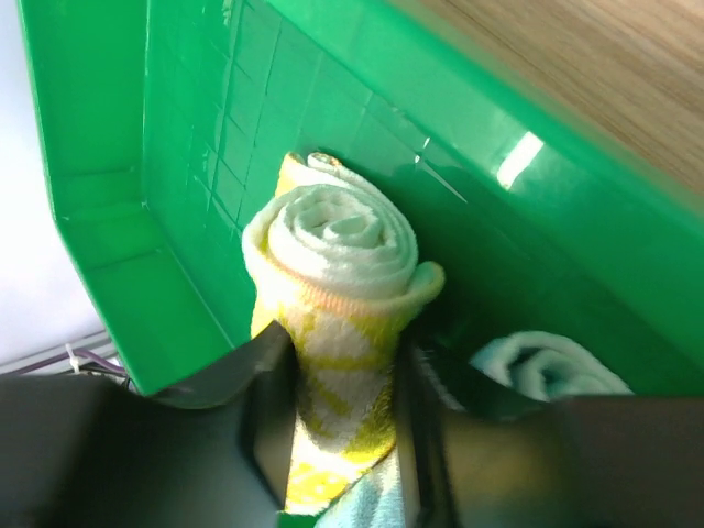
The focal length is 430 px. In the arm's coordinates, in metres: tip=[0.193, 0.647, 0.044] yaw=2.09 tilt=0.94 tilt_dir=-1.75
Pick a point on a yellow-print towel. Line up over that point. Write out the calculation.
Yellow-print towel: at (331, 250)
Where the gripper would land: (369, 306)
Offset right in the image ≈ 0.026 m, after correcting for the viewing angle (in raw pixels, the point is left of the landing spot)
Offset up in the image ≈ 0.035 m
Image right, in the arm's axes = (cos(yaw), sin(yaw)) = (cos(2.09), sin(2.09)) = (-0.496, 0.868)
Image up, in the arm's axes = (-sin(yaw), cos(yaw)) = (-0.868, -0.496)
Move = offset right · image right + offset up · image up = 0.026 · (-0.496, 0.868) + 0.035 · (-0.868, -0.496) = (-0.043, 0.005) m
Target = tip + move = (0.193, 0.647) + (-0.043, 0.005) = (0.150, 0.652) m
Distance to move = √((-0.043)² + 0.005²) = 0.043 m
Lined up to begin with (within 0.02 m)? 0.043 ≥ 0.02, so no
